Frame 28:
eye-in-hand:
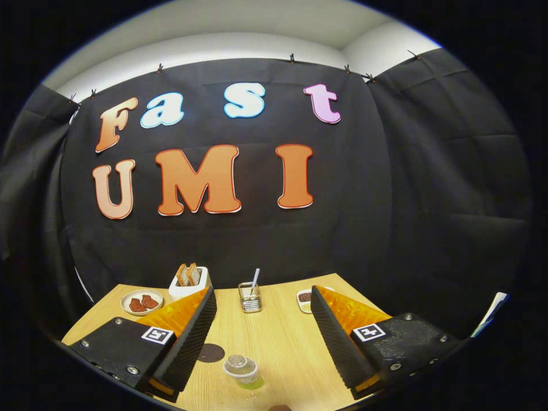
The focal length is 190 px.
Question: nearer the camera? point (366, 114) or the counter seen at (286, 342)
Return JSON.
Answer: {"estimate": "counter seen at (286, 342)"}

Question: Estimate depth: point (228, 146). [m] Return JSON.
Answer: {"estimate_m": 0.701}

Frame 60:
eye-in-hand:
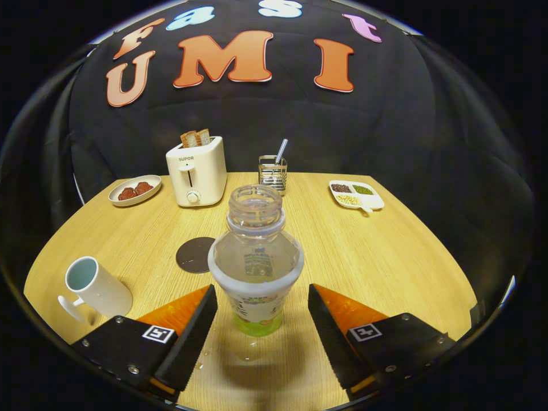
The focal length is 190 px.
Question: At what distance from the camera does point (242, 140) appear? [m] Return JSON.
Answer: {"estimate_m": 0.607}

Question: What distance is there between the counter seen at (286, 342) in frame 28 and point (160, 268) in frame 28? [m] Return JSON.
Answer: {"estimate_m": 0.627}

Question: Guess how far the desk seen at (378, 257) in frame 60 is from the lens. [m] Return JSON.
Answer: {"estimate_m": 0.305}

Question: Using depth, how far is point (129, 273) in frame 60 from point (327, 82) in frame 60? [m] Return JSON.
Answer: {"estimate_m": 0.813}

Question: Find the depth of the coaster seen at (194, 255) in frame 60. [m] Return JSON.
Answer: {"estimate_m": 0.298}

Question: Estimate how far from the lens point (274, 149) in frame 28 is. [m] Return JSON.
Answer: {"estimate_m": 0.754}

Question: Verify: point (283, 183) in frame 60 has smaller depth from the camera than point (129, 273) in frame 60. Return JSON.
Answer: {"estimate": false}

